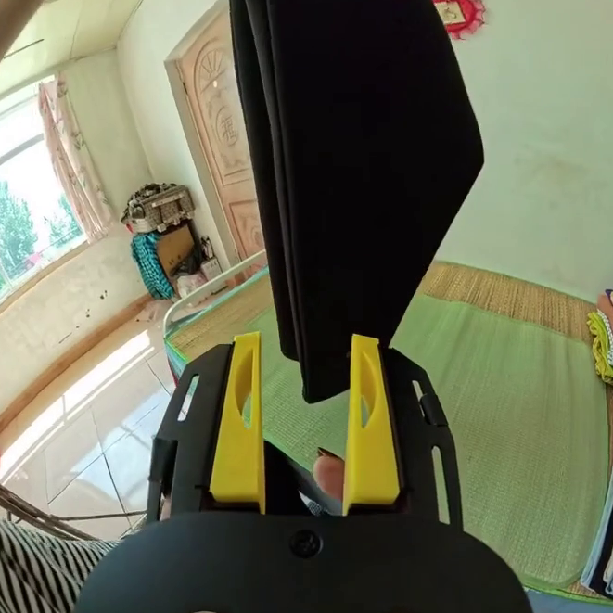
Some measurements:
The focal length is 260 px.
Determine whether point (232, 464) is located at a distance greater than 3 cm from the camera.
yes

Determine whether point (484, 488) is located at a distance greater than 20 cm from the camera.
yes

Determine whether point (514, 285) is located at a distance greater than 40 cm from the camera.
yes

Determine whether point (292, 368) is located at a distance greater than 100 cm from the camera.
no

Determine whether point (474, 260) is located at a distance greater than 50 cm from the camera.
yes

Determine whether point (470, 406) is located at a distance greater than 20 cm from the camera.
yes

